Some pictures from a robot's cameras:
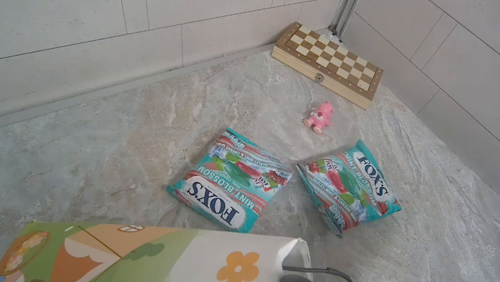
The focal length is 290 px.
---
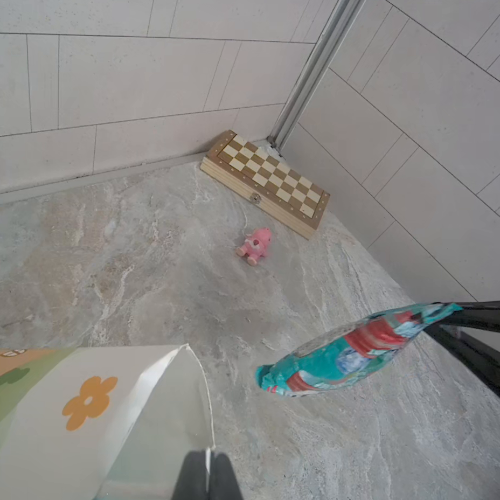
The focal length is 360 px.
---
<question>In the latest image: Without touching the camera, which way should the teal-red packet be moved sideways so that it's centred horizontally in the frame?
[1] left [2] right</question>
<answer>[1]</answer>
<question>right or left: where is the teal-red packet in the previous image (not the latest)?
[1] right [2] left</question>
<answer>[1]</answer>
